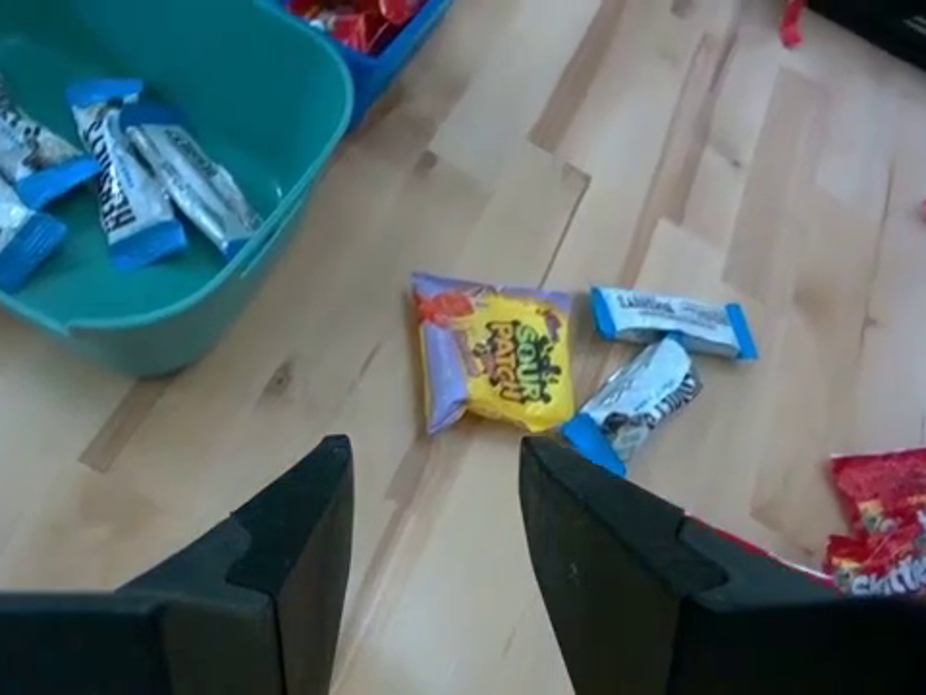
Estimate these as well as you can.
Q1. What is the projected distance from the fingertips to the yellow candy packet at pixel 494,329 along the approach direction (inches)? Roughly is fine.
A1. I'd say 7 inches.

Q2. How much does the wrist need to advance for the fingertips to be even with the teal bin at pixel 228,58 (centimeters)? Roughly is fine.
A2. 19 centimeters more.

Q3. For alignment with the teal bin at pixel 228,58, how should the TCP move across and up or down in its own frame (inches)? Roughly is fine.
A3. Move 3 inches left and 3 inches up.

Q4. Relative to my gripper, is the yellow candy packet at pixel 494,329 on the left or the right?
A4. The answer is right.

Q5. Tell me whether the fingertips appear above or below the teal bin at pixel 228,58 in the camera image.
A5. In the camera image, the fingertips are below the teal bin at pixel 228,58.

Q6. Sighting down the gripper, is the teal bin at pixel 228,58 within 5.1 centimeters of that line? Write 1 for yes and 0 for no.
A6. 0

